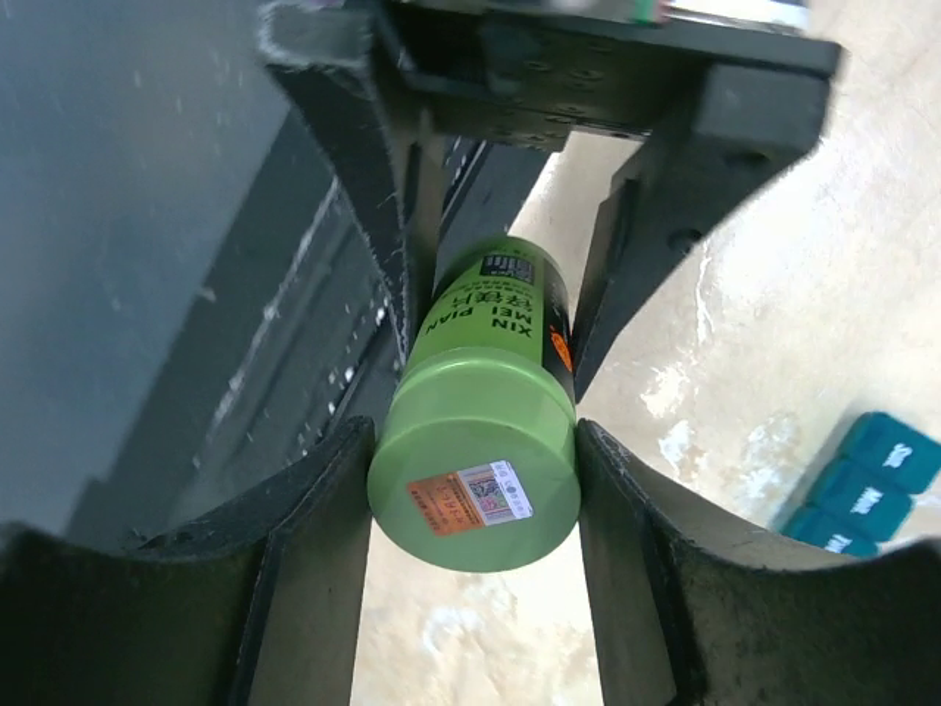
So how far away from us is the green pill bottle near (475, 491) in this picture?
13.0 cm.

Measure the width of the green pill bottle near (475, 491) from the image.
4.4 cm.

